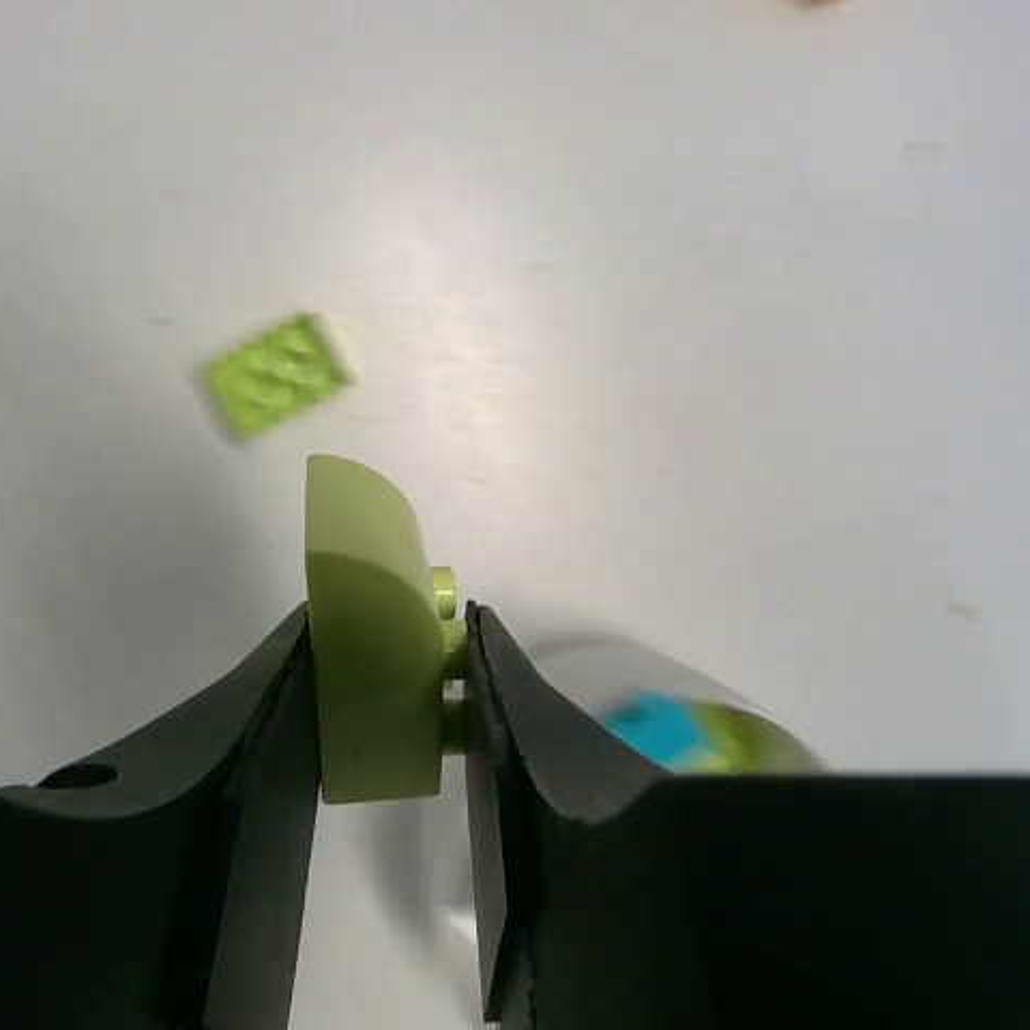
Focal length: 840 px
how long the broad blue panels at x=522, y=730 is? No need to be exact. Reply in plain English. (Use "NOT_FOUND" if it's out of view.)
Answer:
NOT_FOUND
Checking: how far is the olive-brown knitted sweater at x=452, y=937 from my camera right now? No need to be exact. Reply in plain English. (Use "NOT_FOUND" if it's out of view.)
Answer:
NOT_FOUND
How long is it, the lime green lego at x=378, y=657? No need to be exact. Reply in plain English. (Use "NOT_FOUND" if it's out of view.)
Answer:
It comes to about 2 inches.
